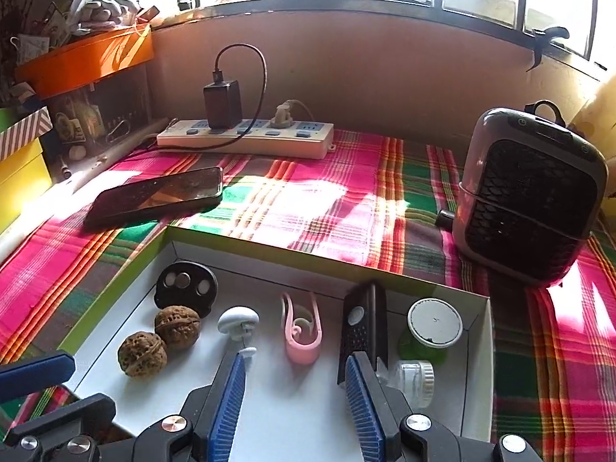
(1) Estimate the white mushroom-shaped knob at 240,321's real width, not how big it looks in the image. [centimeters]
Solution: 2.1 cm
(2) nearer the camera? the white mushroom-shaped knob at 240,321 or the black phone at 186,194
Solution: The white mushroom-shaped knob
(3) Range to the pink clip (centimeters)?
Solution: 19.9 cm
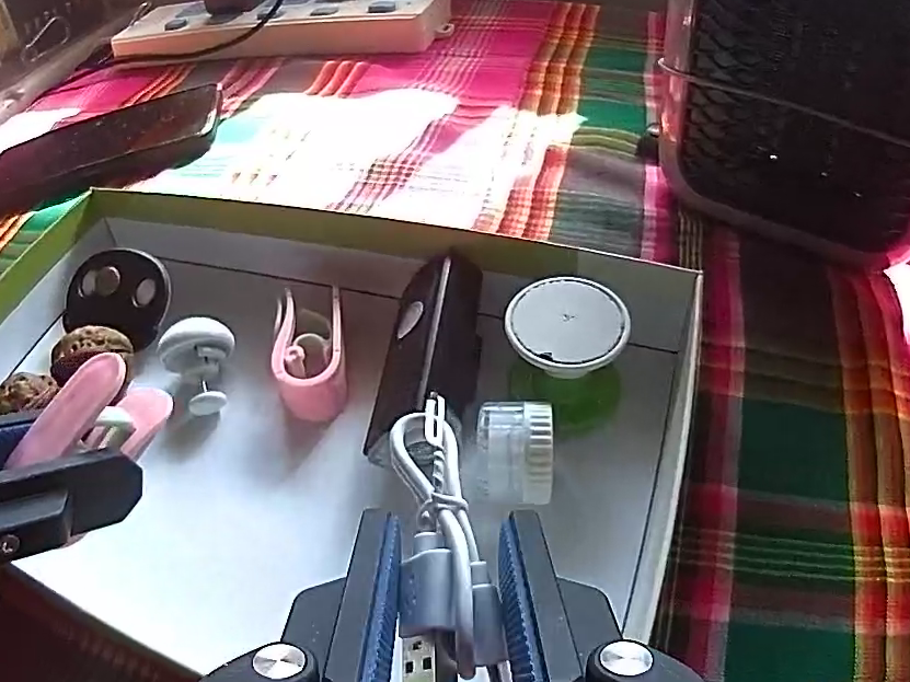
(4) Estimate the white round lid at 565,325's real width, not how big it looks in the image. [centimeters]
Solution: 3.3 cm
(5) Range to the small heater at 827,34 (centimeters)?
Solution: 17.4 cm
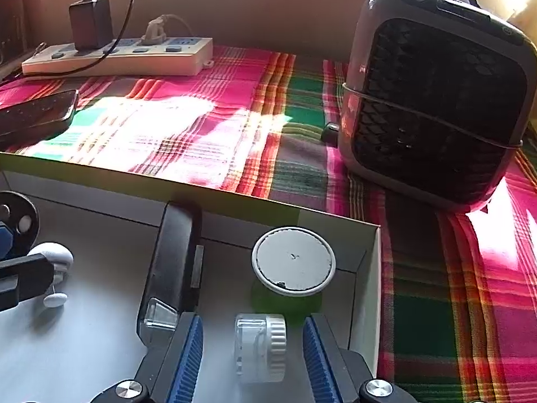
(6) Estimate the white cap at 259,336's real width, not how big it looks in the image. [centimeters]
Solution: 1.9 cm
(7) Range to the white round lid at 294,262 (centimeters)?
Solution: 13.6 cm
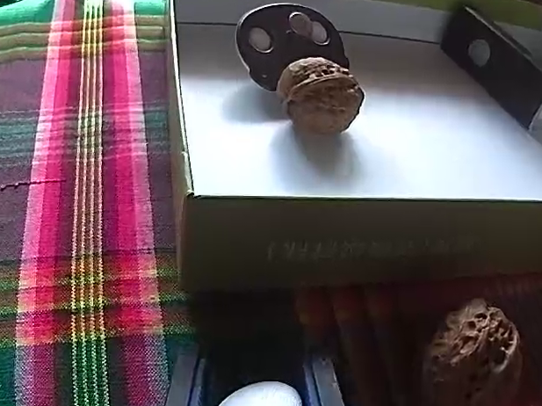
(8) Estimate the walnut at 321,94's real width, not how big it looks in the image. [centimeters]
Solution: 2.9 cm
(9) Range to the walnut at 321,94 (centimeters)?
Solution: 17.5 cm
